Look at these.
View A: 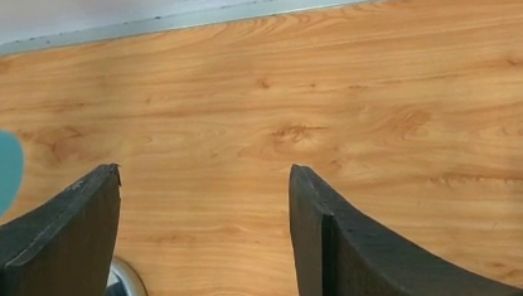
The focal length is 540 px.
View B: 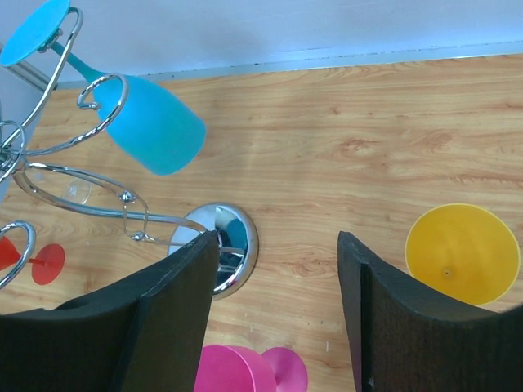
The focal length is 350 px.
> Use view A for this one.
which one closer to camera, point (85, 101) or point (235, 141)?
point (235, 141)
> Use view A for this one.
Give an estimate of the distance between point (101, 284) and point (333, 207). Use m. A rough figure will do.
approx. 0.06 m
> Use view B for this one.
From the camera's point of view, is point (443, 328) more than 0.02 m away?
yes
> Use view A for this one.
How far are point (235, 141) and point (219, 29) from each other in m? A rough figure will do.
approx. 0.15 m
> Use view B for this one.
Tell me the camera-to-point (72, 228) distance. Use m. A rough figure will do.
approx. 0.68 m
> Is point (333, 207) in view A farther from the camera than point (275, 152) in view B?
no
